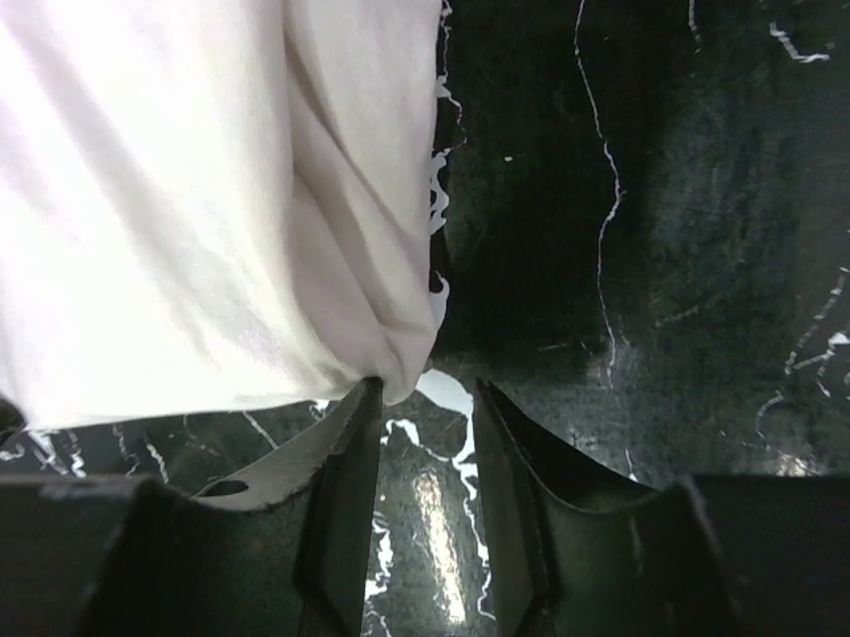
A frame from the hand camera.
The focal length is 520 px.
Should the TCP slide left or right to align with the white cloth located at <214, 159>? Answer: left
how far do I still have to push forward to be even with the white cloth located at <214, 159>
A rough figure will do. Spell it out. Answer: thirty-three millimetres
